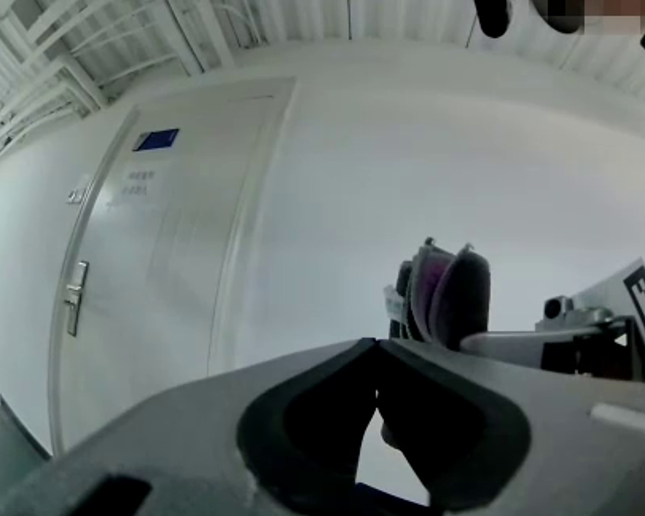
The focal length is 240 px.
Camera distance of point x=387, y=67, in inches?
I'd say 38.0 inches.
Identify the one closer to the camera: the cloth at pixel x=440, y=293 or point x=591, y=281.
It looks like the cloth at pixel x=440, y=293 is nearer.
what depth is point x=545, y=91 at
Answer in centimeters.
Roughly 78.1 centimeters from the viewpoint.
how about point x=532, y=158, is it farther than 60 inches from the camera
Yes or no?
no
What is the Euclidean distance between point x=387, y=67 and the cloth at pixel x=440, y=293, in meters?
Estimated: 1.316 meters.
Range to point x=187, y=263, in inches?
The camera is 33.1 inches from point x=187, y=263.
